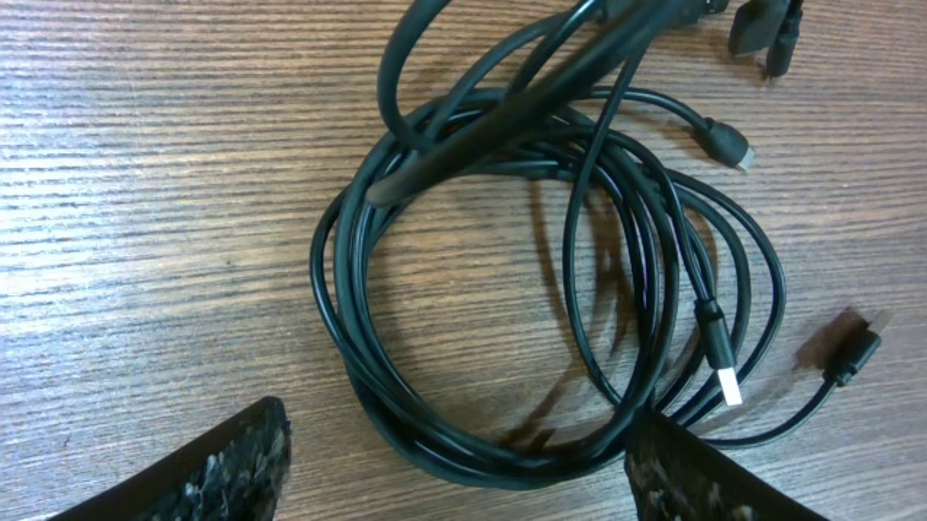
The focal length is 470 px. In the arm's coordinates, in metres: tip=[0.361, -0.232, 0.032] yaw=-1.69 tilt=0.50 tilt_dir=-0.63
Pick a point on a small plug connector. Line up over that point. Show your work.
Small plug connector: at (855, 353)
Going straight down, the gripper lands at: (422, 372)
Error right in the picture: about 0.161 m
Error up in the picture: about -0.001 m
Picture right, in the arm's axes = (cos(yaw), sin(yaw)) = (cos(-1.69), sin(-1.69)) = (-0.119, -0.993)
Picture up, in the arm's axes = (-sin(yaw), cos(yaw)) = (0.993, -0.119)
Move = error right * picture right + error up * picture up = 0.161 * (-0.119, -0.993) + (-0.001) * (0.993, -0.119) = (-0.020, -0.160) m
Target = tip + move = (0.361, -0.232) + (-0.020, -0.160) = (0.341, -0.392) m
Distance to move = sqrt((-0.020)^2 + (-0.160)^2) = 0.161 m
Lined up before moving (within 0.02 m)? 0.161 >= 0.02, so no
